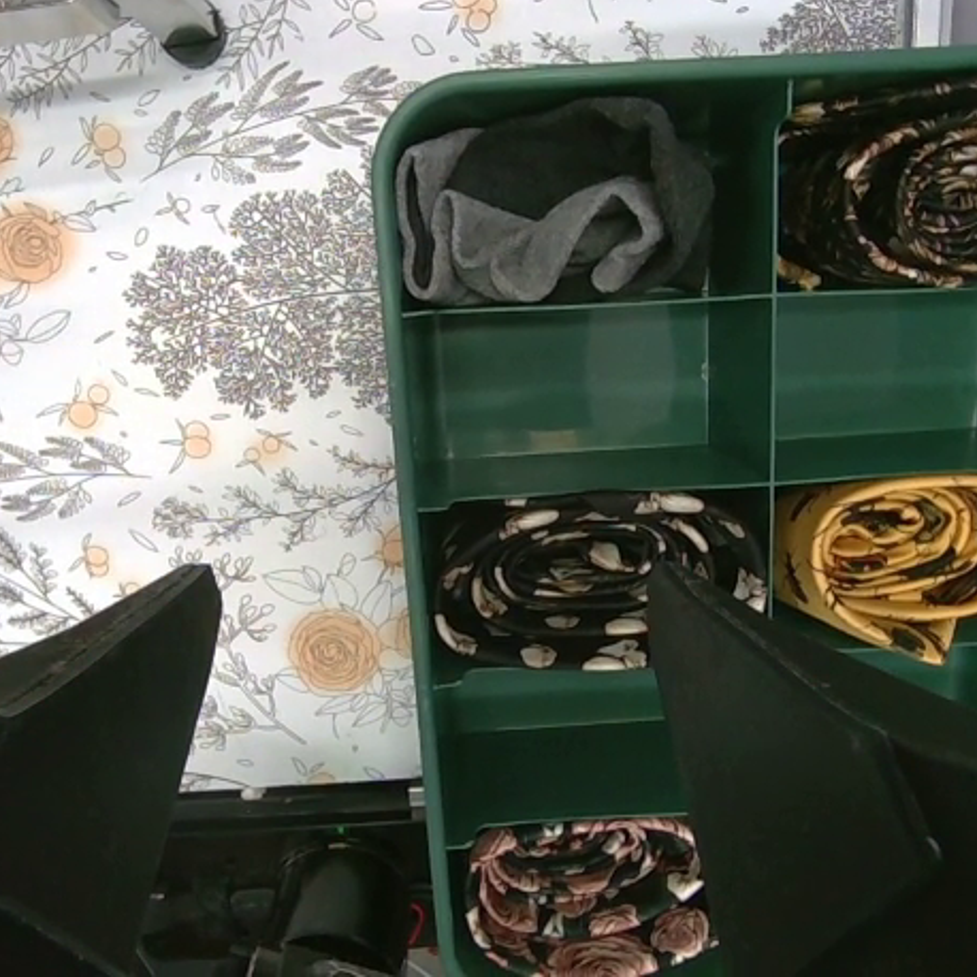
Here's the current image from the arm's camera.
| the lemon-print cloth seen at (890, 559) horizontal side vs hand | right |
| the green compartment tray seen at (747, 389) sideways distance from gripper | 11 cm to the right |
| jaw tips to the lemon-print cloth seen at (890, 559) forward along the gripper's pointing direction | 9 cm |
